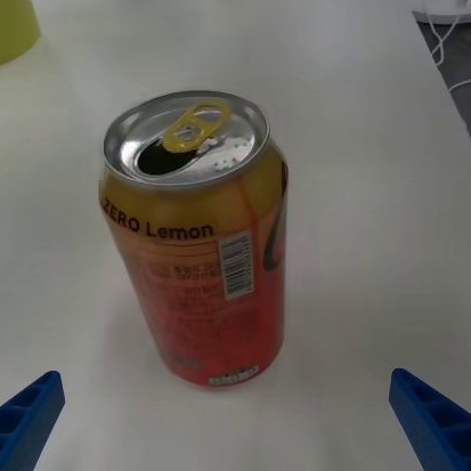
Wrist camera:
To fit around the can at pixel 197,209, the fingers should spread 6.0 cm.
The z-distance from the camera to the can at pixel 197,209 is 13.3 cm.
